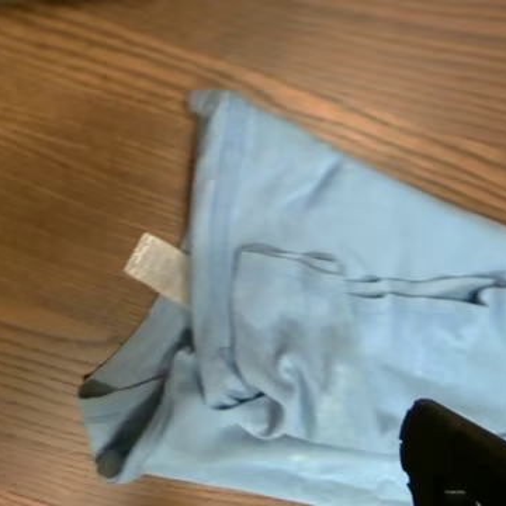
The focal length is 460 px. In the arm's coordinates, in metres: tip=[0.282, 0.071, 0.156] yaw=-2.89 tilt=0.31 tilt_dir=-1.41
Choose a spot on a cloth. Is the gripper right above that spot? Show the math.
Cloth: pixel (380, 301)
Spot straight below the gripper: (188, 275)
Gap right in the image: about 0.111 m
Gap up in the image: about -0.017 m
Image right, in the arm's axes = (cos(yaw), sin(yaw)) = (cos(-2.89), sin(-2.89)) = (-0.969, -0.249)
Image up, in the arm's axes = (-sin(yaw), cos(yaw)) = (0.249, -0.969)
Move = gap right * image right + gap up * image up = 0.111 * (-0.969, -0.249) + (-0.017) * (0.249, -0.969) = (-0.112, -0.011) m
Target = tip + move = (0.282, 0.071) + (-0.112, -0.011) = (0.170, 0.060) m
Length of the move = sqrt((-0.112)^2 + (-0.011)^2) = 0.113 m
Lined up (within 0.02 m)? 0.113 >= 0.02, so no
